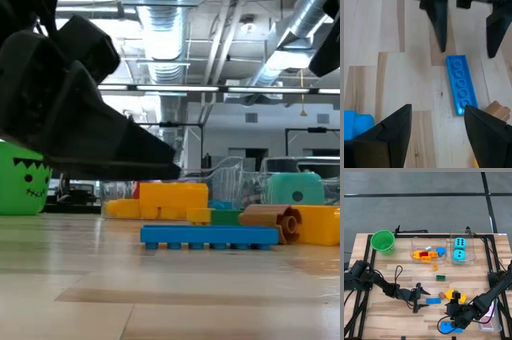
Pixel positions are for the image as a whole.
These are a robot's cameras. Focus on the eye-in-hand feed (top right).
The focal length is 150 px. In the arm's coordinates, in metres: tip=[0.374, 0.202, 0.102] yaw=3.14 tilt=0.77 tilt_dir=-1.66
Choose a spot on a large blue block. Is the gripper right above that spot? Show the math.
Large blue block: pixel (344, 126)
Going straight down, the gripper lands at: (425, 129)
Gap right in the image: about -0.097 m
Gap up in the image: about -0.001 m
Image right, in the arm's axes = (cos(yaw), sin(yaw)) = (cos(3.14), sin(3.14)) = (-1.000, 0.002)
Image up, in the arm's axes = (-sin(yaw), cos(yaw)) = (-0.002, -1.000)
Move = gap right * image right + gap up * image up = -0.097 * (-1.000, 0.002) + (-0.001) * (-0.002, -1.000) = (0.097, 0.001) m
Goal = tip + move = (0.374, 0.202) + (0.097, 0.001) = (0.471, 0.203) m
Length of the move = sqrt(0.097^2 + 0.001^2) = 0.097 m
Lined up (within 0.02 m)? 0.097 >= 0.02, so no
